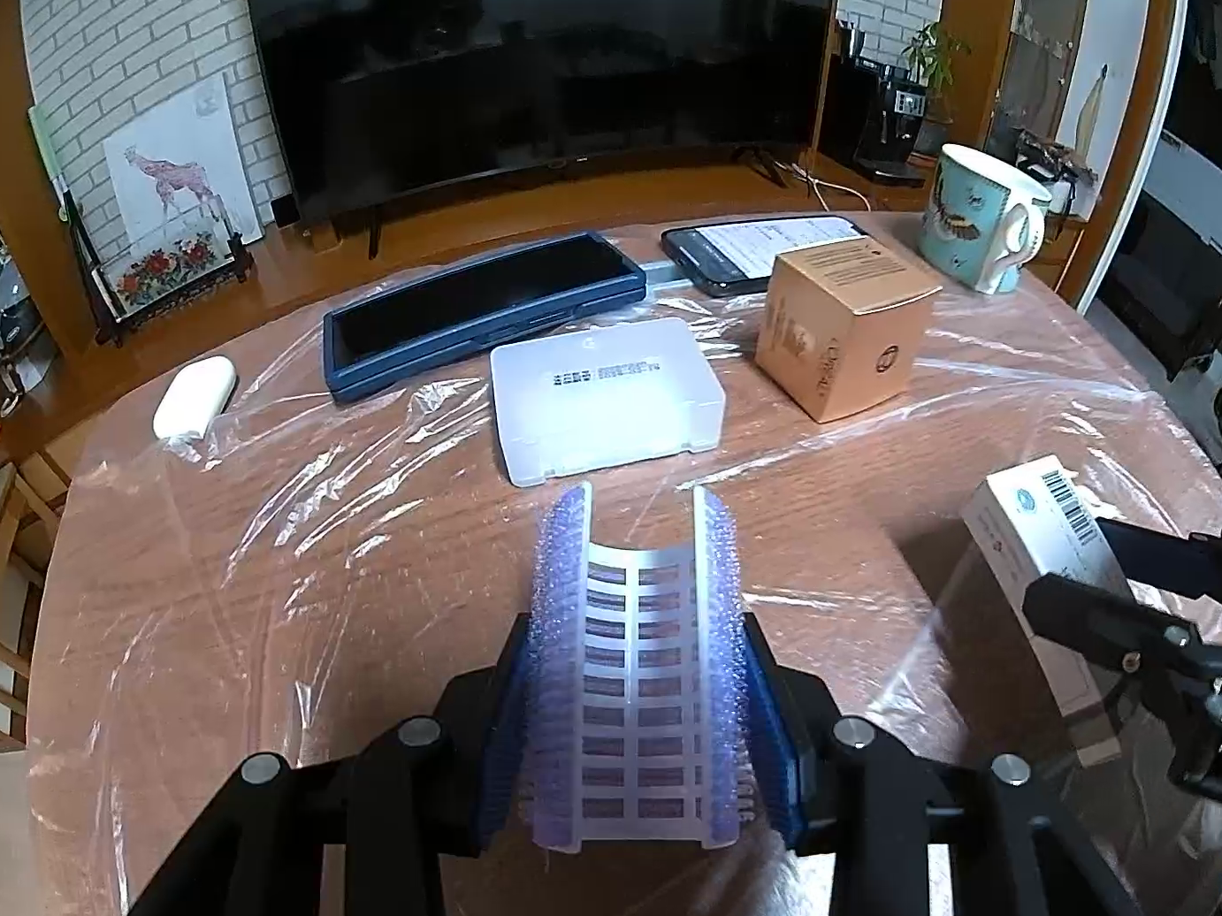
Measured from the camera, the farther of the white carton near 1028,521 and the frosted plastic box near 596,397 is the frosted plastic box.
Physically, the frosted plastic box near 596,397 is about 8 cm in length.
